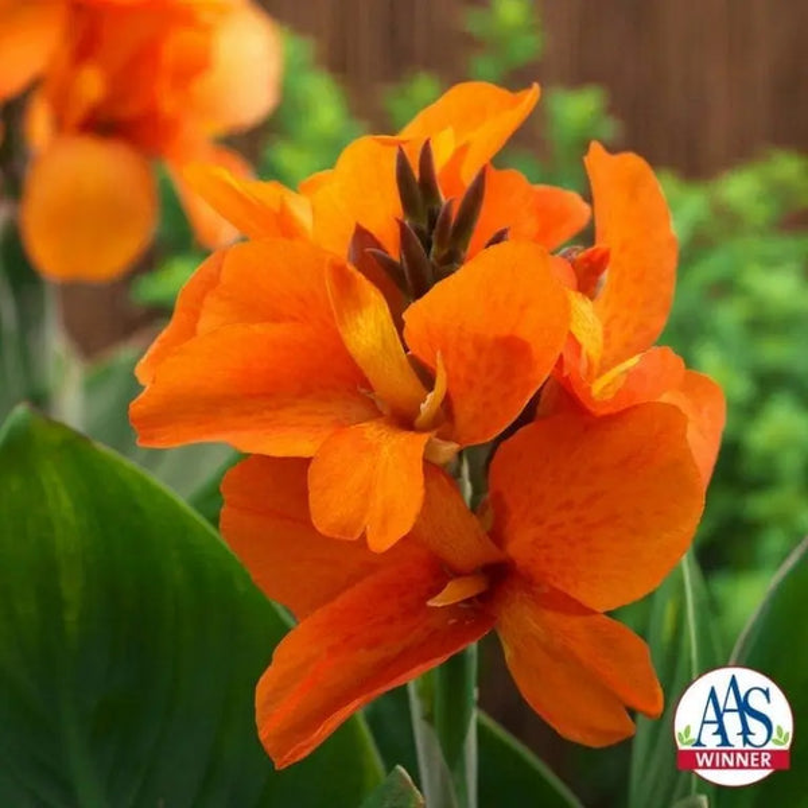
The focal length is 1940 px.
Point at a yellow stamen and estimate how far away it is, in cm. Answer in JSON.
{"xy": [432, 400], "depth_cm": 51.7}
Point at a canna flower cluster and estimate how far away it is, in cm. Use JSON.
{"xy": [443, 406], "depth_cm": 53.1}
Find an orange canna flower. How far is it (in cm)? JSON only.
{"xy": [480, 577], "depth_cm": 54.0}
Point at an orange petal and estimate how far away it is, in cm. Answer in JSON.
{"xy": [253, 391], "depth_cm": 52.2}
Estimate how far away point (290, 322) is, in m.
0.53
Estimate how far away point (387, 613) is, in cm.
52.9
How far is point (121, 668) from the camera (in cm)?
67.2
